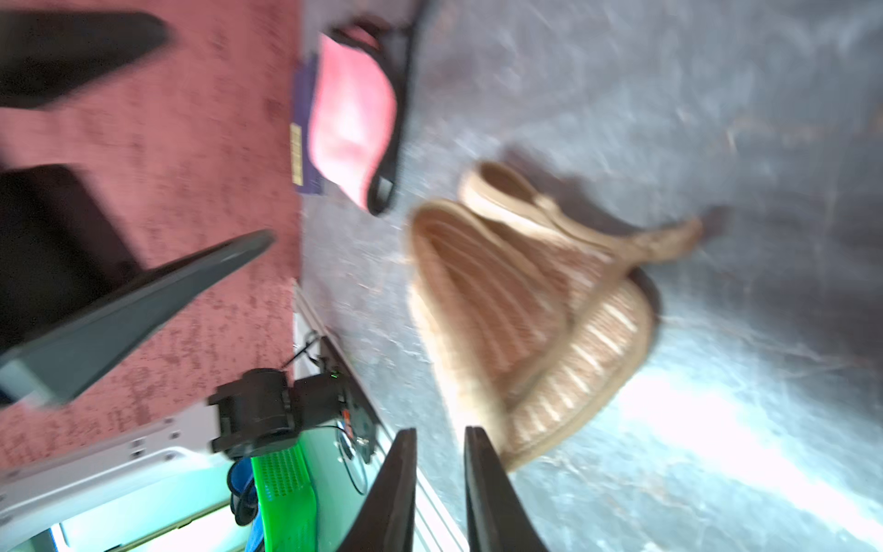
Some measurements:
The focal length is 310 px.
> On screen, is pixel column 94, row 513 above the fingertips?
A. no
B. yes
A. no
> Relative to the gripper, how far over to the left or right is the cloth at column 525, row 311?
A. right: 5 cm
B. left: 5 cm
A. right: 5 cm
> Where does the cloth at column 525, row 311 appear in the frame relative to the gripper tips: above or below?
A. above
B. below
A. above
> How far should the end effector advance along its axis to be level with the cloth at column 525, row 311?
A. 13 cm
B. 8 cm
B. 8 cm
